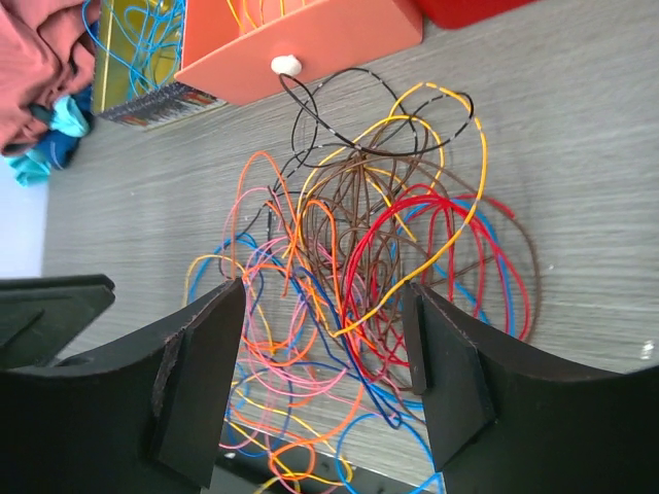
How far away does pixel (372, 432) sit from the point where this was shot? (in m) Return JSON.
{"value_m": 0.26}

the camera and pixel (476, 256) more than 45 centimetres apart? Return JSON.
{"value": false}

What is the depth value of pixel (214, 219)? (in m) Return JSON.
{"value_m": 0.37}

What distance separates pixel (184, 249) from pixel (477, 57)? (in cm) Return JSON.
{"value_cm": 30}

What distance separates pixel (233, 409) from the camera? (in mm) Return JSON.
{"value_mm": 341}

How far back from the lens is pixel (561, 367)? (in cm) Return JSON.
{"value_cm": 7}

